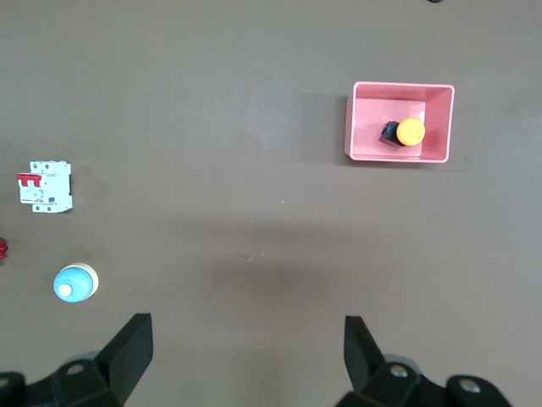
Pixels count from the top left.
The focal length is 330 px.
In the real scene, the box seen at (364, 127) and the button seen at (409, 132) are separated by nine centimetres, point to point.
The box seen at (364, 127) and the button seen at (409, 132) differ in depth, and the closer of them is the button.
The distance between the camera and the spot at (141, 101) comes out to fifty-two centimetres.
Looking through the camera, the spot at (13, 158) is about fifty-three centimetres away.
Relative to the camera, the spot at (291, 164) sits at a depth of fifty-four centimetres.
As the crow flies, the spot at (66, 278) to the spot at (392, 387) is fifty-six centimetres.
Looking at the spot at (265, 60) and the spot at (392, 387), the camera sits closer to the spot at (392, 387).
